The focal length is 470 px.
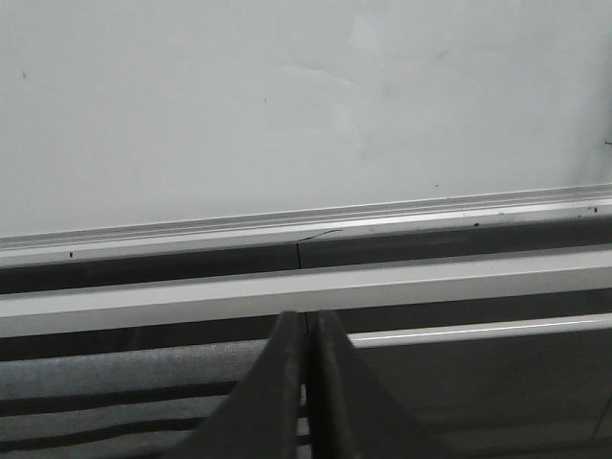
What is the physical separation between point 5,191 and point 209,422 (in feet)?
0.673

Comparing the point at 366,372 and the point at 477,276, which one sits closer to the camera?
the point at 366,372

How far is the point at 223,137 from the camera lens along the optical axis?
0.213 m

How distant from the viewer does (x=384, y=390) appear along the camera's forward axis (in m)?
0.081

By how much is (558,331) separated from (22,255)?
0.307 metres

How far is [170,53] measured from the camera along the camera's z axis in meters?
0.192

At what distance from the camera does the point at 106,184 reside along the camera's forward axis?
22.4 cm

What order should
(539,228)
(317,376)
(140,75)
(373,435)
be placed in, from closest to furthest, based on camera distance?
1. (373,435)
2. (317,376)
3. (140,75)
4. (539,228)

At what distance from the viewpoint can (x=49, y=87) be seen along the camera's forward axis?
0.650ft

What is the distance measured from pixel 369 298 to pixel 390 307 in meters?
0.015

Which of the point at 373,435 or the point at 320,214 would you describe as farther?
the point at 320,214

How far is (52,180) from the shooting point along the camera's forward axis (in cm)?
22.2

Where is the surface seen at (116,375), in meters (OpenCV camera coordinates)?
(-0.118, 0.090, 0.300)

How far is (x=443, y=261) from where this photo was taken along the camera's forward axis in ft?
0.841

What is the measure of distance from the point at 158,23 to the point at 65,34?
0.123ft

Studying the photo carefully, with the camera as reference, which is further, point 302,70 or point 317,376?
point 302,70

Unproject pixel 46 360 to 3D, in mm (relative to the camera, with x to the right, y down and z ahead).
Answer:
(-155, 78, 288)

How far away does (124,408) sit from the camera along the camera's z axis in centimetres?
31.6

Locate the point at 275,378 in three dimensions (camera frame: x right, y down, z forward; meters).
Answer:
(-0.005, 0.025, 0.082)

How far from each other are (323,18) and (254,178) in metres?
0.079

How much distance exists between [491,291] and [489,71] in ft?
0.420

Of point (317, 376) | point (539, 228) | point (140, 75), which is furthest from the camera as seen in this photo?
point (539, 228)

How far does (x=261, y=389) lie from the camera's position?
0.079 meters
